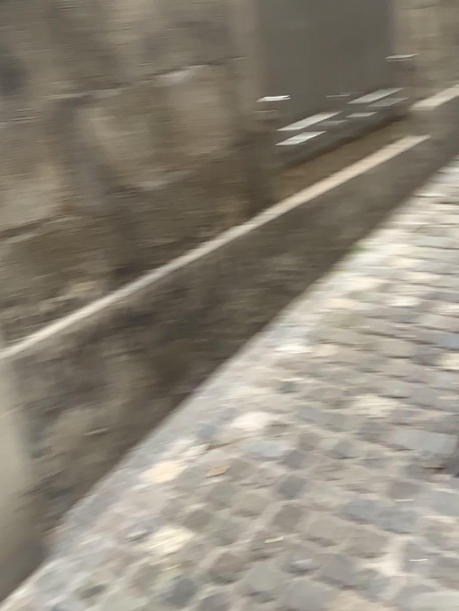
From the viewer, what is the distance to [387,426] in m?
2.39

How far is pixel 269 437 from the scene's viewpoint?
244 cm

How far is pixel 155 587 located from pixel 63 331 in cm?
74

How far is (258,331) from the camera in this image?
2.98m

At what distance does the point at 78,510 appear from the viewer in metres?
2.30

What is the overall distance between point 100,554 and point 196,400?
2.26 ft

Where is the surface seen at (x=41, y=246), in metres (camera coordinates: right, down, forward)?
(-0.52, -0.16, 2.15)

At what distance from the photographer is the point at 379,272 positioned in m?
3.26

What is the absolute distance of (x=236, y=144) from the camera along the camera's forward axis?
9.27ft

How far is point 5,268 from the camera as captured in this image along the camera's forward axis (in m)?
2.05

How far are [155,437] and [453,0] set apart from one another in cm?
313

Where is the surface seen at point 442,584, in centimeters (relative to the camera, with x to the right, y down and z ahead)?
(49, 64, 181)

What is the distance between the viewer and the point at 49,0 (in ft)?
6.87

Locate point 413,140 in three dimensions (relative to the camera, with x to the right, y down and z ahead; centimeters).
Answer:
(95, -86, 400)

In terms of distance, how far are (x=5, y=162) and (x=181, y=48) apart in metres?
0.81

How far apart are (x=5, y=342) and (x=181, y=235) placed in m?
0.79

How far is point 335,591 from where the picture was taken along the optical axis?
186cm

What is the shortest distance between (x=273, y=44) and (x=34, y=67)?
1.16 m

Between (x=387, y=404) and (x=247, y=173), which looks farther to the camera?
(x=247, y=173)
